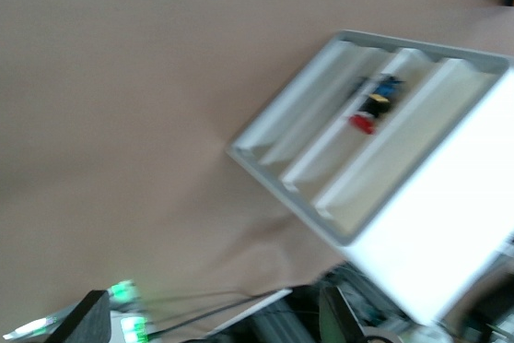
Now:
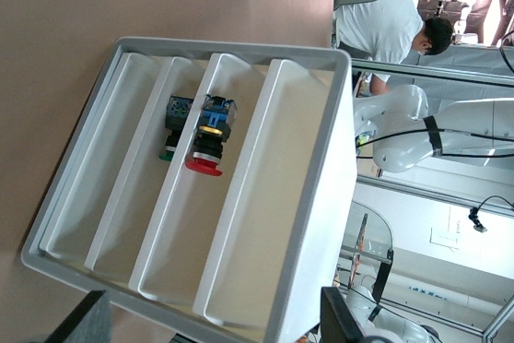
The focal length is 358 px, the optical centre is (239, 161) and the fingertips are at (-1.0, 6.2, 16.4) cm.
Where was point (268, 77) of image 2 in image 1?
[438, 70]
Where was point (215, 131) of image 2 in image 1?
[378, 98]
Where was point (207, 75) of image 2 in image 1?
[391, 60]
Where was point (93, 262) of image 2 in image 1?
[263, 162]
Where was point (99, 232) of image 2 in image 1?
[276, 146]
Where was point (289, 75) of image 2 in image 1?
[460, 72]
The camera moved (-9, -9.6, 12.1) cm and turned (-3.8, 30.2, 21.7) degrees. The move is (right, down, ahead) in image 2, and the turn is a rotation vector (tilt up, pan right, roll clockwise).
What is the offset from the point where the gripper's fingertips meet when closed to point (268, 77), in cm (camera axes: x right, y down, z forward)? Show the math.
Match in image 1: (438, 70)
Lens distortion: small
Corrected for the turn = (438, 70) rotated by (3.8, -30.2, -21.7) degrees = (191, 27)
Shift in x = 191 - 268 = -77 px
Pixels from centre = 191 - 239 = -48 px
Depth = (focal length × move right - pixels from centre × move ahead) / shift = (358 × (-9) - (-48) × 12.1) / (-77) = (-3222 - (-580.8)) / (-77) = -2641.2 / (-77) = 34.3 cm
Right of the camera = (x - centre x) × depth / focal length = (268 - 239) × 34.3 / 358 = 2.8 cm
Down from the camera = (y - centre y) × depth / focal length = (77 - 161) × 34.3 / 358 = -8.0 cm
From the fingertips = (right, down, depth) - fingertips = (2.8, -8.0, 34.3) - (-1.0, 6.2, 16.4) = (3.8, -14.2, 17.9) cm
Between the fingers? no
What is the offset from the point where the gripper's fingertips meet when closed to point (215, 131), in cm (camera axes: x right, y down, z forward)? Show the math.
Match in image 1: (378, 98)
Lens distortion: small
Corrected for the turn = (378, 98) rotated by (3.8, -30.2, -21.7) degrees = (151, 66)
Shift in y = 66 - 131 = -65 px
Pixels from centre = 66 - 161 = -95 px
Depth = (focal length × move down - pixels from centre × move ahead) / shift = (358 × (-9.6) - (-95) × 12.1) / (-65) = (-3436.8 - (-1149.5)) / (-65) = -2287.3 / (-65) = 35.2 cm
Right of the camera = (x - centre x) × depth / focal length = (215 - 239) × 35.2 / 358 = -2.4 cm
Down from the camera = (y - centre y) × depth / focal length = (131 - 161) × 35.2 / 358 = -2.9 cm
From the fingertips = (right, down, depth) - fingertips = (-2.4, -2.9, 35.2) - (-1.0, 6.2, 16.4) = (-1.4, -9.1, 18.8) cm
Between the fingers? no
